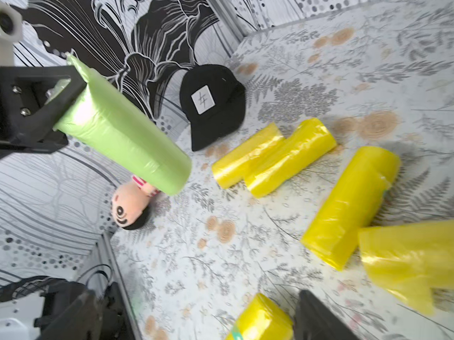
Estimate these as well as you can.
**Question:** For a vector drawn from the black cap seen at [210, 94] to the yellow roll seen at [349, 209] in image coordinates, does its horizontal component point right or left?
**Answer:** Right.

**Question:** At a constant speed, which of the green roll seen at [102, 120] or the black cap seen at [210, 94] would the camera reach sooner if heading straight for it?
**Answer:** The green roll.

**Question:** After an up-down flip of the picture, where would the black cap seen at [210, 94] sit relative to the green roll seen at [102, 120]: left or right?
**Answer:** Right.

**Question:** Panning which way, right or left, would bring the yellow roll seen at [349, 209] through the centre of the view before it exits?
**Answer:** Right.

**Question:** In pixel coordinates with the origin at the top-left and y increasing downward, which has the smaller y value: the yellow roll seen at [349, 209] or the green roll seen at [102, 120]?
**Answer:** The green roll.

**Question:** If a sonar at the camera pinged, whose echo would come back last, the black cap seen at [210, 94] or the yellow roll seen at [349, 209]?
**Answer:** The black cap.

